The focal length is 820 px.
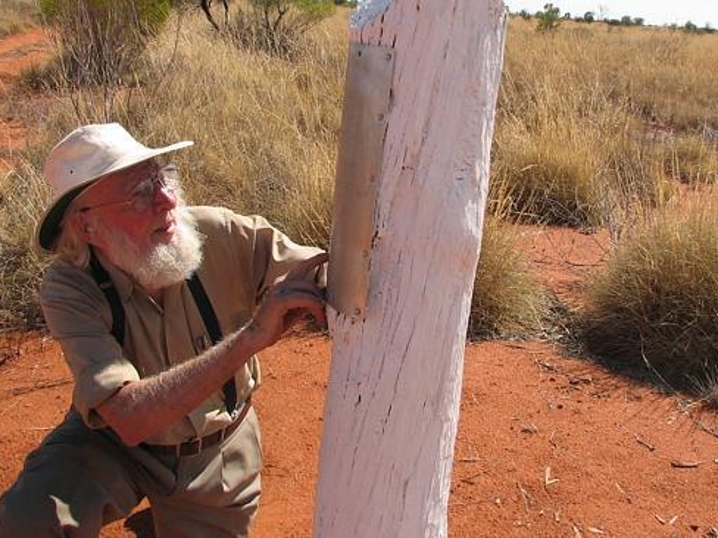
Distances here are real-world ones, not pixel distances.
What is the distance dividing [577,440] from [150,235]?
2.09m

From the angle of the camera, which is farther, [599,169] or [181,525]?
[599,169]

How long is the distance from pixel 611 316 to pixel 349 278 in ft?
10.8

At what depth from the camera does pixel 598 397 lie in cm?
382

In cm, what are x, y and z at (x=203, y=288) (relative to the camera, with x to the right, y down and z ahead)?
(-45, 6, 238)

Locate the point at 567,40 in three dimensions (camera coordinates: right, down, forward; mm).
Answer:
(3530, -3878, 13891)

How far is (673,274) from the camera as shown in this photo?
14.2 feet

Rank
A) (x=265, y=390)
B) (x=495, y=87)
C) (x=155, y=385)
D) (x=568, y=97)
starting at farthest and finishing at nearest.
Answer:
(x=568, y=97) > (x=265, y=390) > (x=155, y=385) > (x=495, y=87)

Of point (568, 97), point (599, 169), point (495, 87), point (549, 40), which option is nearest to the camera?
point (495, 87)

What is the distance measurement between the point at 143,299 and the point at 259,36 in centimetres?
1064

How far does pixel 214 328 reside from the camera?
239 centimetres

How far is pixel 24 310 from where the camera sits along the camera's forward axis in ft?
15.0

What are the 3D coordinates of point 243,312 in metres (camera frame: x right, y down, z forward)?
(-0.35, 0.13, 2.49)

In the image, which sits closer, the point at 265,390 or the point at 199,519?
the point at 199,519

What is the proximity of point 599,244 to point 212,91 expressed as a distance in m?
4.02

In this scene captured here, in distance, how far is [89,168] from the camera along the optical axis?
84.8 inches

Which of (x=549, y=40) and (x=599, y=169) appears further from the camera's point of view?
(x=549, y=40)

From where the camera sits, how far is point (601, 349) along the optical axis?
14.4ft

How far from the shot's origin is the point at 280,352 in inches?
167

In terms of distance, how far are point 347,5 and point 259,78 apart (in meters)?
30.5

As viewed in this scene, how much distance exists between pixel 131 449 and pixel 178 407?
1.85ft

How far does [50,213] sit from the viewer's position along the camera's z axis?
7.25 ft

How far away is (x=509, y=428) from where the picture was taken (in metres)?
3.54
